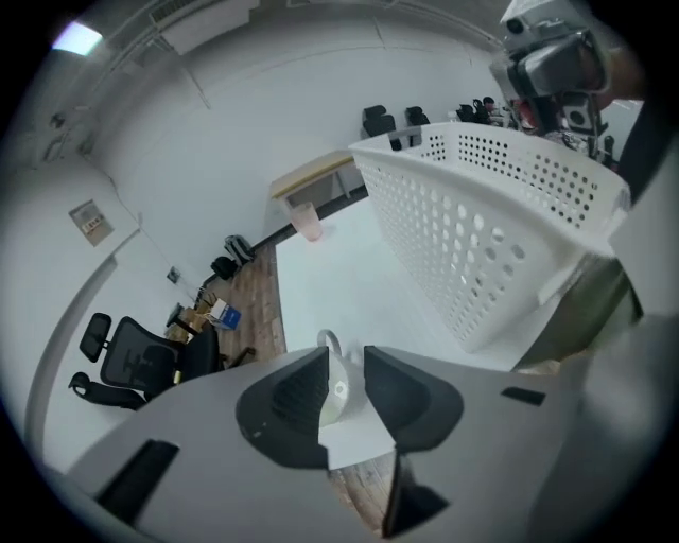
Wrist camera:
[request] Which object has the greater depth, the white table @ (x=329, y=285) or the pink cup @ (x=307, y=221)?
[reply] pink cup
[request] I need to know which of the surface at (x=395, y=308) and the surface at (x=316, y=275) is farther from the camera.
[reply] surface at (x=316, y=275)
[request] Please estimate how far the pink cup @ (x=307, y=221) lies from the white table @ (x=329, y=285). Report lengths in centimetres. Digits only.
[reply] 19.5
[request] How far does the camera sit from the surface at (x=369, y=343) (centimetres)? Digits only.
[reply] 24.0
